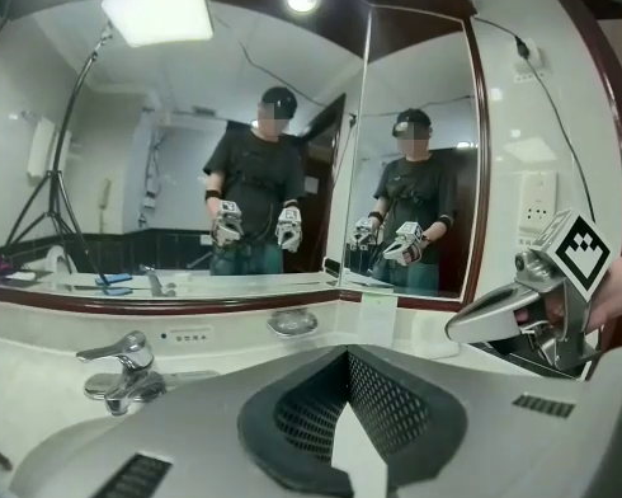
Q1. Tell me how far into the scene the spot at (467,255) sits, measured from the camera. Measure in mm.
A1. 414 millimetres

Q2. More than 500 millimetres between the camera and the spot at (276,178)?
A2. yes

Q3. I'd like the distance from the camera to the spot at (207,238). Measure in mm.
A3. 2304 millimetres

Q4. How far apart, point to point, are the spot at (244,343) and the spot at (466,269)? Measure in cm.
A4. 60.1 centimetres

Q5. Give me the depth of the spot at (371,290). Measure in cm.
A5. 48.1 centimetres

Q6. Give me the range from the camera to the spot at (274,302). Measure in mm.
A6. 434 millimetres

